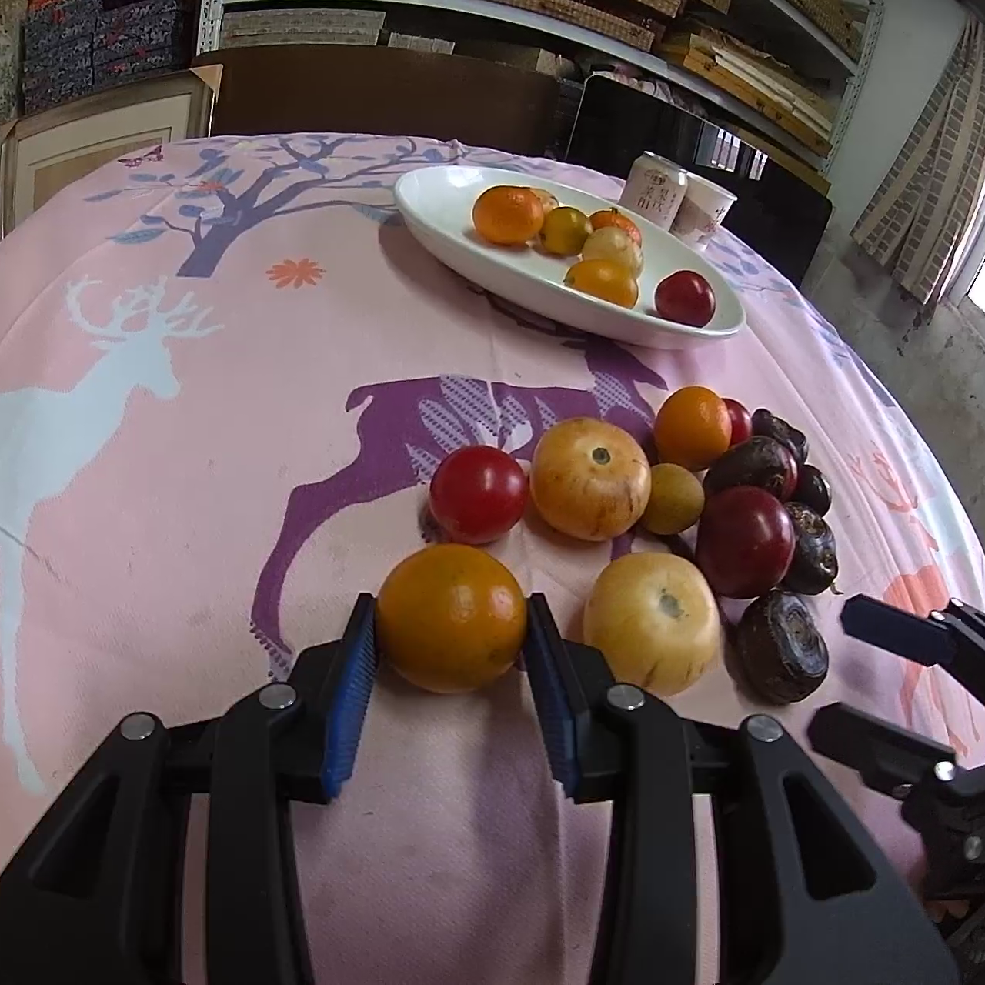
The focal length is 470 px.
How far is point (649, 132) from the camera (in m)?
1.921
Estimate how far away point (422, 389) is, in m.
0.193
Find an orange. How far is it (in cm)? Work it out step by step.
Pixel: (449, 608)
Edges: (375, 618), (525, 618)
Size in the image = 525 - 375 = 150 px
True size ≈ 3.5 cm
Distance = focal length × true size / size in the image = 470 × 3.5 / 150 = 11.0 cm
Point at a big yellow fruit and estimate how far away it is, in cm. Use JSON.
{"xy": [650, 611], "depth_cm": 11.5}
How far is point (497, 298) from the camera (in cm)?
25.0
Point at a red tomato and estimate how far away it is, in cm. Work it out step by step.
Pixel: (479, 486)
Edges: (440, 525), (516, 462)
Size in the image = √((516 - 440)² + (525 - 462)²) = 99 px
True size ≈ 3.0 cm
Distance = focal length × true size / size in the image = 470 × 3.0 / 99 = 14.2 cm
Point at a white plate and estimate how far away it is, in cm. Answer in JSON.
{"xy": [437, 198], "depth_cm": 29.8}
